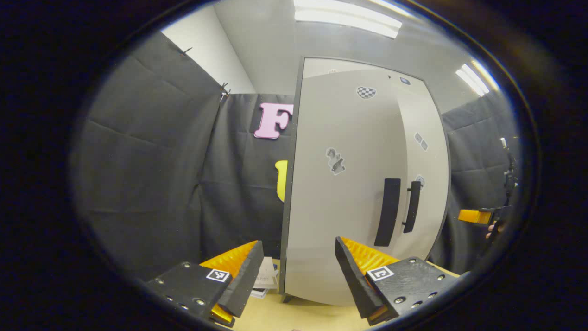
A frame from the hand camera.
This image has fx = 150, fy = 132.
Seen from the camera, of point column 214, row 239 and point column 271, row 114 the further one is point column 271, row 114.
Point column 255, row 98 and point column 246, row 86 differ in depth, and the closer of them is point column 255, row 98.
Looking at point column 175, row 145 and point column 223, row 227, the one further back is point column 223, row 227.
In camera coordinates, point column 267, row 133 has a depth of 105 cm.
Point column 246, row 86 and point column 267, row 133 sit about 185 cm from each other.
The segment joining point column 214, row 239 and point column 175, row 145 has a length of 77 cm.
